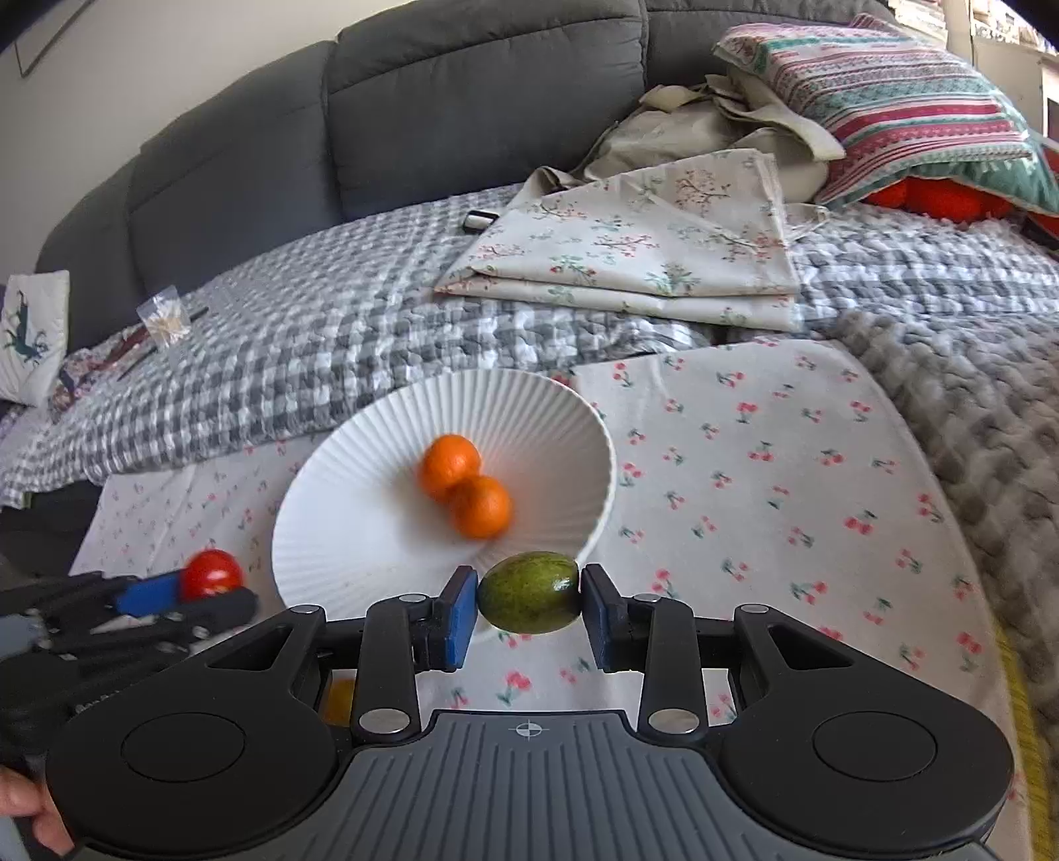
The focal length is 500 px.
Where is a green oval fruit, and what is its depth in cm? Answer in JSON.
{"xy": [528, 591], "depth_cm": 12.8}
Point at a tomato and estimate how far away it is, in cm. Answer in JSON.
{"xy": [212, 575], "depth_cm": 18.8}
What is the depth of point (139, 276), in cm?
85.5
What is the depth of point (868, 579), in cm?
19.9
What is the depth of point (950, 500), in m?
0.198
